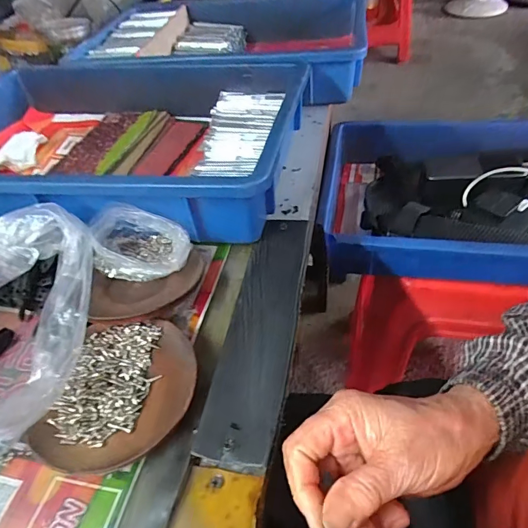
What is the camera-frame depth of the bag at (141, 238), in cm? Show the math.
Edges: (92, 244), (192, 244)
Actual span across the view ≈ 8.8 cm
Span in the image = 192 − 92 = 100 px
Focal length ≈ 410 px
Distance from the camera = focal length × actual span ÷ span in the image = 410 × 8.8 ÷ 100 = 36.1 cm
